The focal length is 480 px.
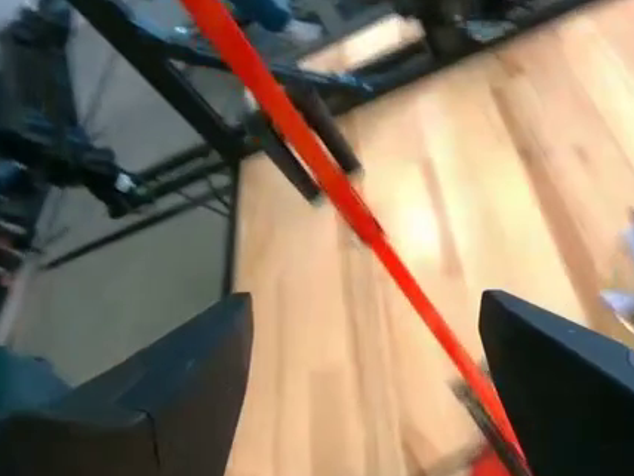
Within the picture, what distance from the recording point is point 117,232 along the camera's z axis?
2598 mm

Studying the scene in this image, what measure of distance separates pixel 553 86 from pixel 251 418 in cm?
52.5

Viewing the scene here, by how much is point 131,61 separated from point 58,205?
2.830 metres

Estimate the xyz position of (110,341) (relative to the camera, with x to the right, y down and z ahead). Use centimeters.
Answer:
(-91.1, 45.8, 216.6)

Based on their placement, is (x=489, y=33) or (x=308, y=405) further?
(x=489, y=33)

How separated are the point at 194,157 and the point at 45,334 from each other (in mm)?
2045

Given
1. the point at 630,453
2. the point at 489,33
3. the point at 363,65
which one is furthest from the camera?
the point at 363,65

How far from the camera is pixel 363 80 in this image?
0.713 metres

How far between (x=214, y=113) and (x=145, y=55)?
13.1 centimetres

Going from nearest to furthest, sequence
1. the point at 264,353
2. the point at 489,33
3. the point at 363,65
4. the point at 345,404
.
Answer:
the point at 345,404 → the point at 264,353 → the point at 489,33 → the point at 363,65

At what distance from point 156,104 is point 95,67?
4.729 ft

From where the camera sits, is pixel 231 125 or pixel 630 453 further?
pixel 231 125

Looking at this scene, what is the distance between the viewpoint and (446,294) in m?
0.492

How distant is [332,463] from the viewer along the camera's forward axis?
459mm

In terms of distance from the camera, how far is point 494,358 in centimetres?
10.1

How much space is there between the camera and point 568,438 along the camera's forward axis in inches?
2.98

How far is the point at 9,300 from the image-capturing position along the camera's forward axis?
8.647ft

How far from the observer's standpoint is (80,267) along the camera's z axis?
8.542 ft

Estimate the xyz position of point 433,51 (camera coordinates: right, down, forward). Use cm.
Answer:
(16.6, -26.5, 67.3)

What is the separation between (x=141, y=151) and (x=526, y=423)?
305.2cm

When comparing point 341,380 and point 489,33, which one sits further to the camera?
point 489,33

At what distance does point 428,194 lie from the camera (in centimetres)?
57.4

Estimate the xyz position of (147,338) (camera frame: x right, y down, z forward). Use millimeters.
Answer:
(-710, 423, 2055)
